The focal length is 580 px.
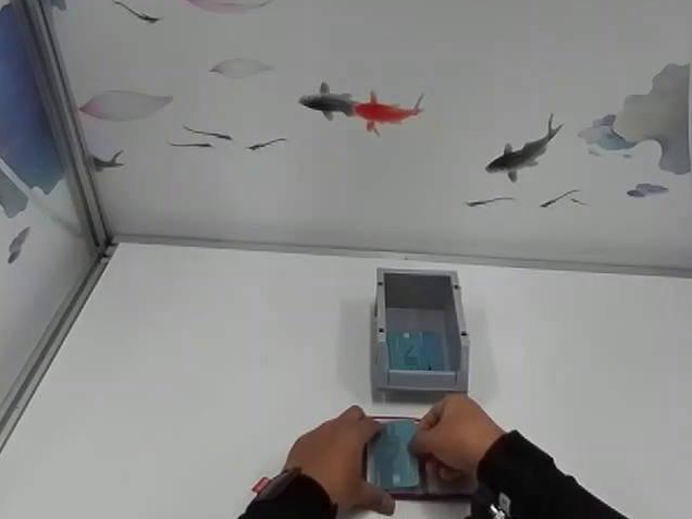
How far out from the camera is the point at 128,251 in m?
1.028

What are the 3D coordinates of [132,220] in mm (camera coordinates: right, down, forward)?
(-388, -71, 1056)

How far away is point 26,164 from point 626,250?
1000 mm

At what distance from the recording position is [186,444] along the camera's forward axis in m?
0.757

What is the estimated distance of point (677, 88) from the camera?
0.822m

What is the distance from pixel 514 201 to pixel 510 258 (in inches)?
4.72

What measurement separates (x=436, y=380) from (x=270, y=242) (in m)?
0.410

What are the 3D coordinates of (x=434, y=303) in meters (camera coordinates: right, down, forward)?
(0.139, 0.068, 0.911)

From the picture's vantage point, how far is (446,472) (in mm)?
688

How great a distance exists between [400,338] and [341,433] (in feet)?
0.737

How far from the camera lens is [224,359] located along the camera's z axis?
33.46 inches

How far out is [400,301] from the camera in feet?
3.006

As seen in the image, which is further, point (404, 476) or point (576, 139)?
point (576, 139)

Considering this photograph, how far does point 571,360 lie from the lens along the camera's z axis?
83.2cm

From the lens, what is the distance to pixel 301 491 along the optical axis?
59.4 centimetres

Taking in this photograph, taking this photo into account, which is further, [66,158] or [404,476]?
[66,158]

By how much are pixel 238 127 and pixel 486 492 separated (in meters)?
0.632

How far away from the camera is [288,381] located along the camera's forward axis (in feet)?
2.715

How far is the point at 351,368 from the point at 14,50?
63.9 cm

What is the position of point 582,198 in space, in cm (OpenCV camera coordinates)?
(40.1, -10.3, 96.7)
